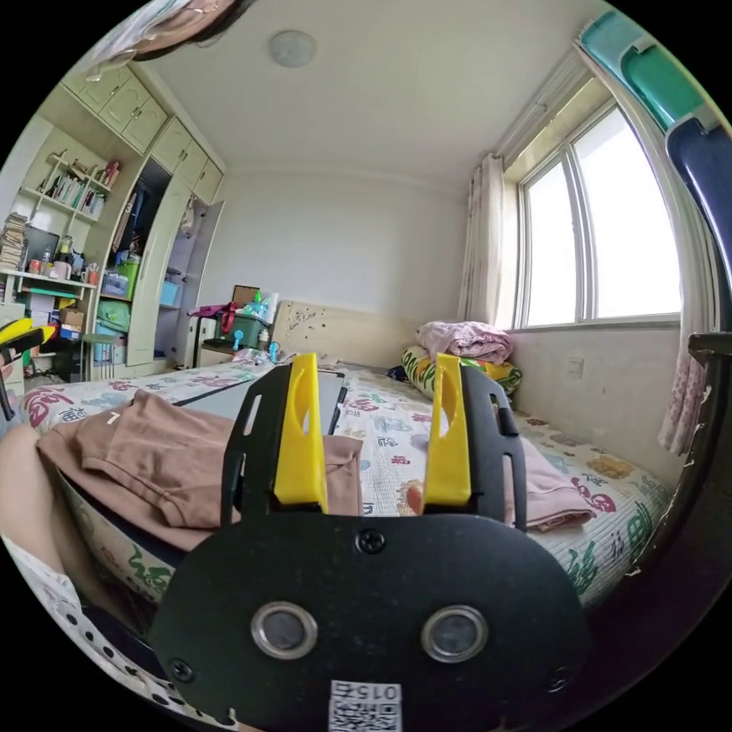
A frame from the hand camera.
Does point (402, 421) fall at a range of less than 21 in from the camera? Nope
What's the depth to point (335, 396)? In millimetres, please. It's roughly 1533 mm from the lens.
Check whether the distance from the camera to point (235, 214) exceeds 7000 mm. Nope
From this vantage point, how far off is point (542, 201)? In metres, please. 2.219 m from the camera.
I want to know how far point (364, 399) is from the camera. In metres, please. Somewhere near 1.686 m.
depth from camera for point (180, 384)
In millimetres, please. 1151 mm from the camera.
